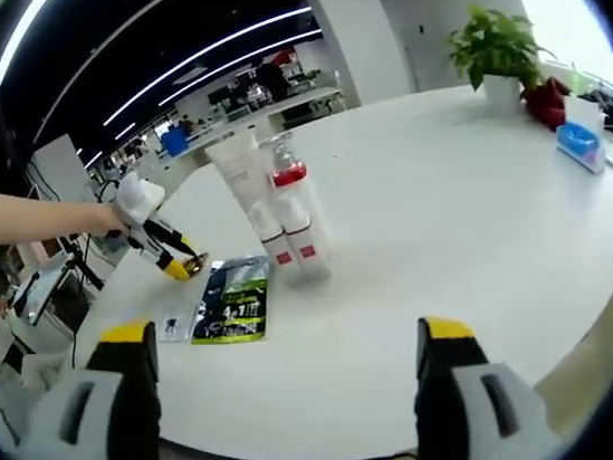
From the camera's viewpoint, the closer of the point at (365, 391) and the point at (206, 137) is the point at (365, 391).
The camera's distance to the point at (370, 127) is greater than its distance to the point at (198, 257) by 28.1 centimetres.
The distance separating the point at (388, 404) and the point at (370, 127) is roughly 74.2 centimetres.
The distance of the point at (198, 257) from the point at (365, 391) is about 37.4 centimetres.
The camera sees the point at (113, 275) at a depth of 50.8 centimetres.
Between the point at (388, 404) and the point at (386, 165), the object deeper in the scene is the point at (386, 165).
